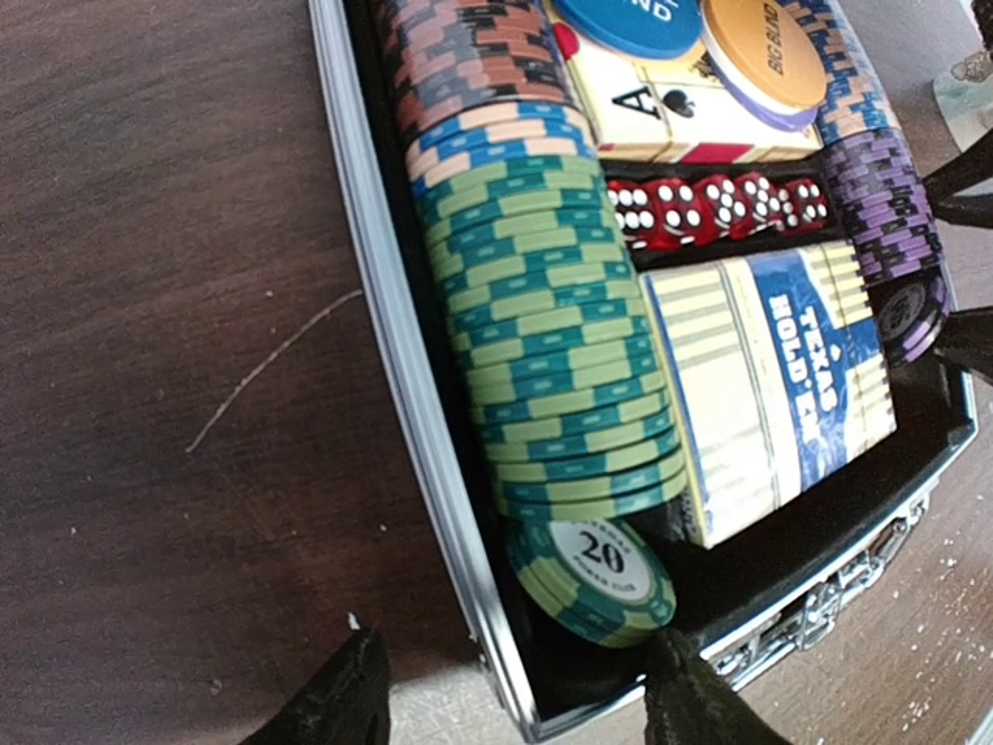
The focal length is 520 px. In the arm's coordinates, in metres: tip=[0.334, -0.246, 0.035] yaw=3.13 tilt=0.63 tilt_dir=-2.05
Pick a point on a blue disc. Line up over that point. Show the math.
Blue disc: at (653, 30)
Where the gripper would land: (513, 658)
Gap right in the picture ~ 0.033 m
Gap up in the picture ~ 0.147 m
Picture right, in the arm's axes = (cos(yaw), sin(yaw)) = (cos(3.13), sin(3.13)) = (-1.000, 0.012)
Picture up, in the arm's axes = (-sin(yaw), cos(yaw)) = (-0.012, -1.000)
Move = gap right * picture right + gap up * picture up = 0.033 * (-1.000, 0.012) + 0.147 * (-0.012, -1.000) = (-0.035, -0.147) m
Target = tip + move = (0.334, -0.246) + (-0.035, -0.147) = (0.299, -0.393) m
Distance to move = sqrt((-0.035)**2 + (-0.147)**2) = 0.151 m
Already lined up (within 0.02 m)? 0.151 >= 0.02, so no
